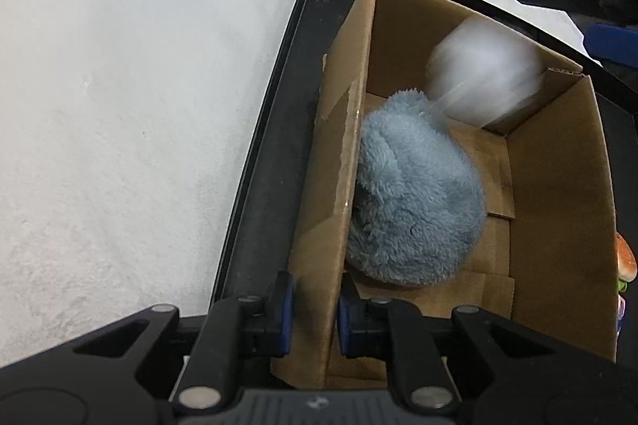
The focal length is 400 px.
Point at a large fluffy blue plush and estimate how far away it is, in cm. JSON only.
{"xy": [420, 205], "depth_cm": 16.1}
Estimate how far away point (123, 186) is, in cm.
21.6
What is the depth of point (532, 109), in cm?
24.0
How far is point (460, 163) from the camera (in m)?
0.179
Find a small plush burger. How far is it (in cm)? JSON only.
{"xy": [627, 265], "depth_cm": 23.8}
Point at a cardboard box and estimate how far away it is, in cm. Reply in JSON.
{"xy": [540, 265], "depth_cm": 21.3}
